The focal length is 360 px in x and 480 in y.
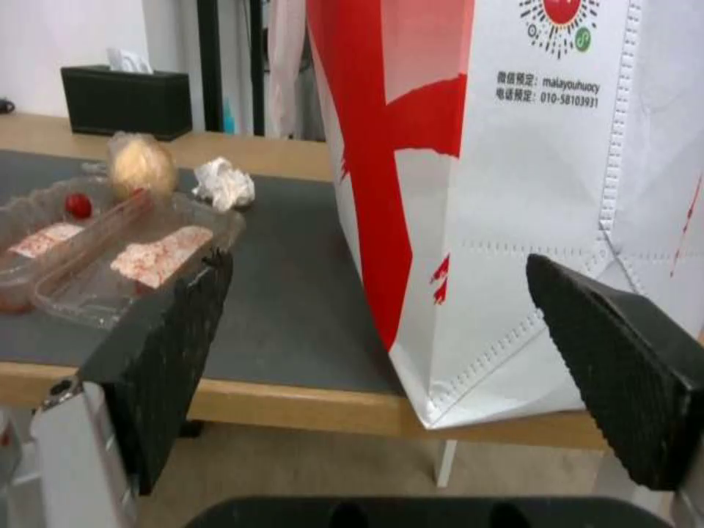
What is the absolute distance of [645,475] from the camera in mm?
76

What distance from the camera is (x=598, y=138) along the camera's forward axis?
0.194 m

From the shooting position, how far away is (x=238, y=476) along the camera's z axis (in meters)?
1.123

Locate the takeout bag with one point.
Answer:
(513,182)

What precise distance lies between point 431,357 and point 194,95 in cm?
108.0

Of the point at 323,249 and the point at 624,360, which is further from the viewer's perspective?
the point at 323,249

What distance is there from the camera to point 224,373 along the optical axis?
259mm

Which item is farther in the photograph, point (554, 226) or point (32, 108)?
point (32, 108)

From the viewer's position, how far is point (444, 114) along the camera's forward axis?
182mm

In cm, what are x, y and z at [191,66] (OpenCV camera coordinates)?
(-48.0, -43.6, 104.3)

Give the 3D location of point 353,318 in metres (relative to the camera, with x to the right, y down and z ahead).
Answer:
(-0.001, 0.037, 0.321)

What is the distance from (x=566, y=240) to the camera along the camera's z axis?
0.207 metres

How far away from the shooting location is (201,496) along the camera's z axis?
1069 mm

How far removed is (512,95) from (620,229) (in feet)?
0.322

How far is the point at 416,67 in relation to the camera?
0.605 feet

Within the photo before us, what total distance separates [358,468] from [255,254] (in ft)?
3.115

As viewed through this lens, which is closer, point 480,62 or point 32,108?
point 480,62

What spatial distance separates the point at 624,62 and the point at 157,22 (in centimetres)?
96.9

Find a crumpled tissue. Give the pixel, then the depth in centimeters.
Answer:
(224,182), 47.1 centimeters
